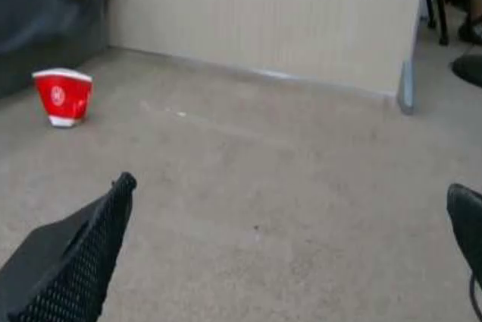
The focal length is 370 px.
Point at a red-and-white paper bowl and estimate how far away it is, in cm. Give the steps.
Position in the image: (64, 89)
Edge pixels: (43, 103), (92, 86)
Apparent size = √((92 - 43)² + (103 - 86)²) = 52 px
Actual size ≈ 12.8 cm
Depth = focal length × actual size / apparent size = 370 × 12.8 / 52 = 91.1 cm
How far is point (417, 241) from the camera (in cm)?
72.4
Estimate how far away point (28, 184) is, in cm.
76.3
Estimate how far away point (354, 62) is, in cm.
131.7
